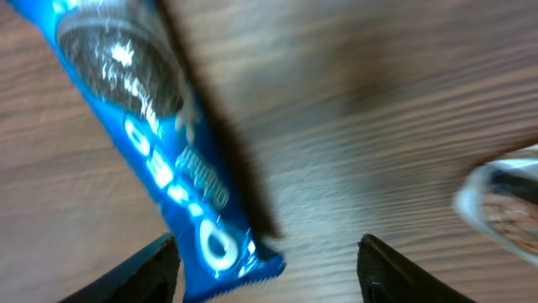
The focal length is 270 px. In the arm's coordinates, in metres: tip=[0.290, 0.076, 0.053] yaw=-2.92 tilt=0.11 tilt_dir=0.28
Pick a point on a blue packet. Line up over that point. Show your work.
Blue packet: pixel (107, 34)
Spot straight below the gripper: (279, 166)
Error right in the picture ≈ -0.064 m
Error up in the picture ≈ 0.069 m
Picture right, in the arm's axes = (cos(yaw), sin(yaw)) = (cos(-2.92), sin(-2.92)) = (-0.976, -0.220)
Picture up, in the arm's axes = (-sin(yaw), cos(yaw)) = (0.220, -0.976)
Move = error right * picture right + error up * picture up = -0.064 * (-0.976, -0.220) + 0.069 * (0.220, -0.976) = (0.078, -0.053) m
Target = tip + move = (0.290, 0.076) + (0.078, -0.053) = (0.368, 0.023) m
Distance to move = sqrt(0.078^2 + (-0.053)^2) = 0.094 m
Lined up already (within 0.02 m)? 0.094 >= 0.02, so no
